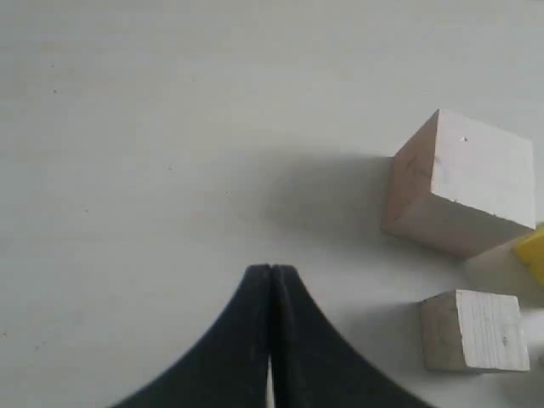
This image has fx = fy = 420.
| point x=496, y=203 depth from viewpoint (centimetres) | 30 |
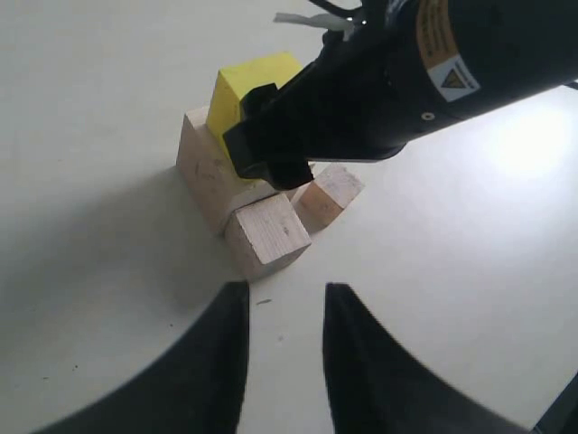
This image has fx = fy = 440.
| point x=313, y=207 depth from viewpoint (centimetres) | 43 |
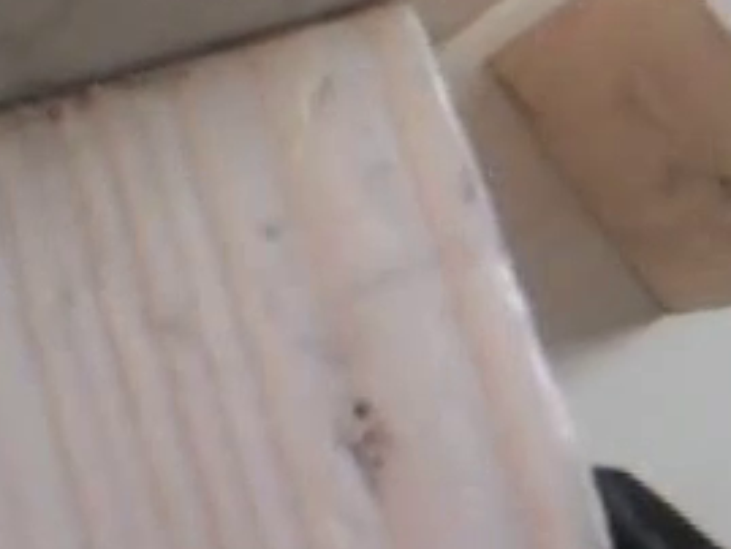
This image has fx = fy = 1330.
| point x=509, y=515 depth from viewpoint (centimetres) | 10 |
